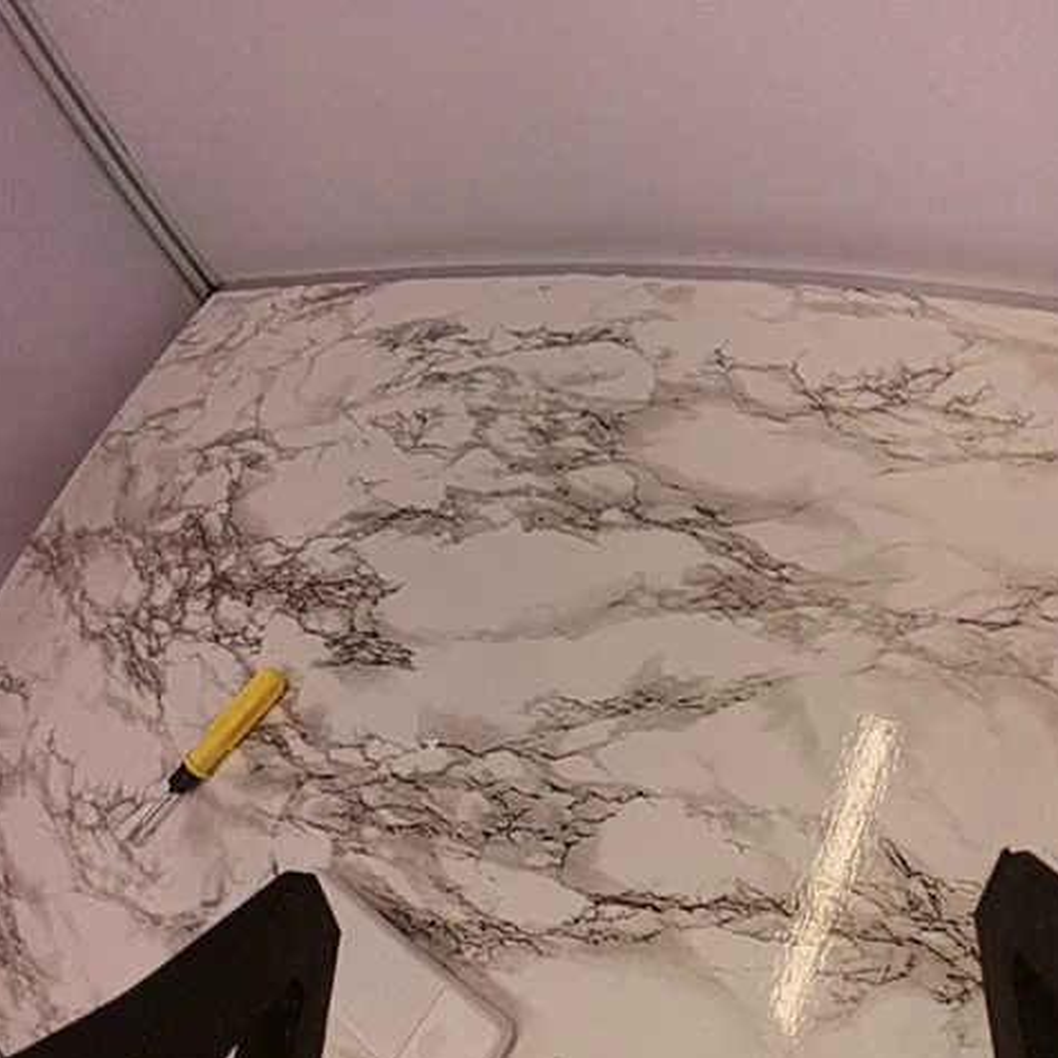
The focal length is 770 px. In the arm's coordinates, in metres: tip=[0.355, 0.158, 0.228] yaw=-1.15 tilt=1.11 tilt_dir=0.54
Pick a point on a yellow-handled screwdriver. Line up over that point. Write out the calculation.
Yellow-handled screwdriver: at (262, 693)
Going straight down, the gripper lands at: (786, 979)
Offset right in the picture ≈ -0.282 m
Offset up in the picture ≈ 0.150 m
Picture right, in the arm's axes = (cos(yaw), sin(yaw)) = (cos(-1.15), sin(-1.15)) = (0.408, -0.913)
Picture up, in the arm's axes = (-sin(yaw), cos(yaw)) = (0.913, 0.408)
Move = offset right × picture right + offset up × picture up = -0.282 × (0.408, -0.913) + 0.150 × (0.913, 0.408) = (0.022, 0.319) m
Target = tip + move = (0.355, 0.158) + (0.022, 0.319) = (0.377, 0.477) m
Distance to move = √(0.022² + 0.319²) = 0.320 m
Lined up before the move (within 0.02 m)? 0.320 ≥ 0.02, so no
